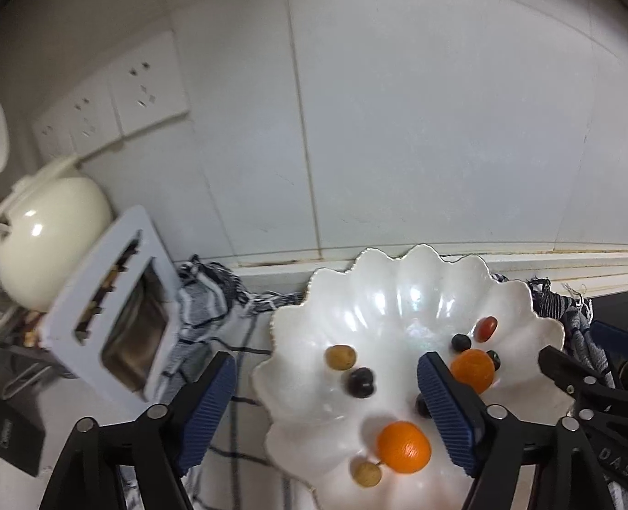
the white toaster at (110, 308) depth (from camera) ... 20.2 cm
the white scalloped bowl at (421, 286) depth ... 29.2 cm
estimated depth of the checked cloth at (238, 496) ... 16.8 cm
which farther point (179, 274) vs point (344, 469) ... point (179, 274)
